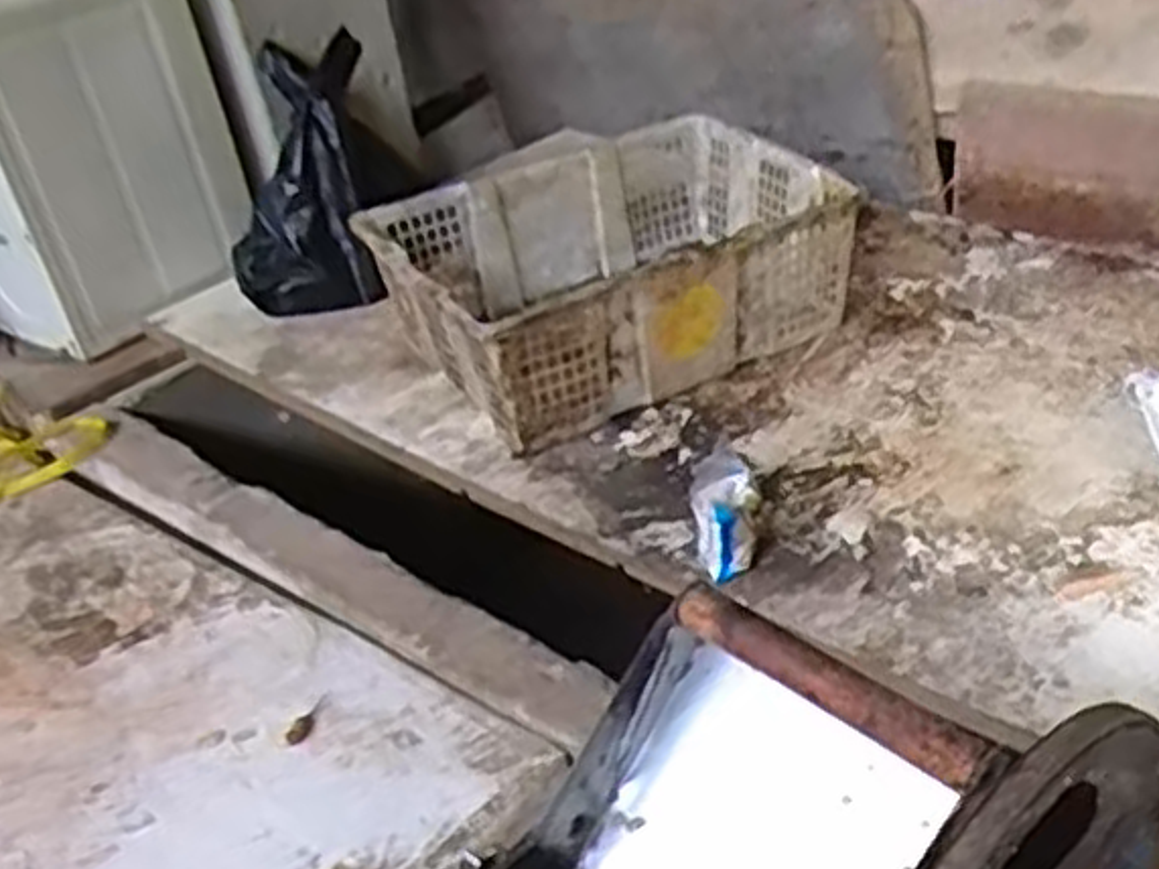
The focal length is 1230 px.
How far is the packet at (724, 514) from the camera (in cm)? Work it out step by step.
Endpoints: (716, 445), (735, 578)
True size ≈ 12.2 cm
Apparent size = √((735 - 716)² + (578 - 445)²) = 134 px
Depth = focal length · true size / apparent size = 1230 · 12.2 / 134 = 112.0 cm
